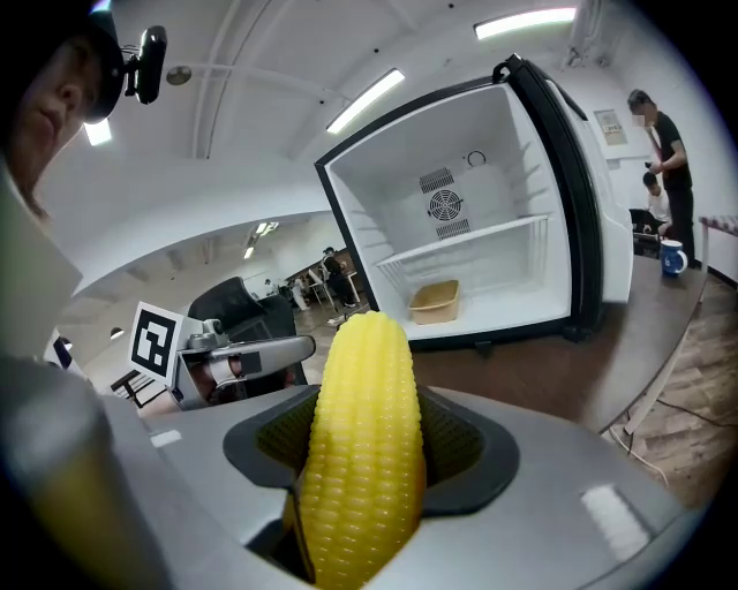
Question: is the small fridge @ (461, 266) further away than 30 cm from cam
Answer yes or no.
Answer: yes

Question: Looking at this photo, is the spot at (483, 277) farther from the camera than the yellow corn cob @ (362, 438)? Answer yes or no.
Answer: yes

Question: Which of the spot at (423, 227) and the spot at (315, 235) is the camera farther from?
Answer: the spot at (315, 235)

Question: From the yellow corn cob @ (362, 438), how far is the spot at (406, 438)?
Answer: 2.2 cm

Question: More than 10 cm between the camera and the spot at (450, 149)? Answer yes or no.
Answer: yes

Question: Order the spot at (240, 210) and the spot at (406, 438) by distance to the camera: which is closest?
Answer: the spot at (406, 438)

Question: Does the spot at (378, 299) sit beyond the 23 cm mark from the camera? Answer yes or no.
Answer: yes

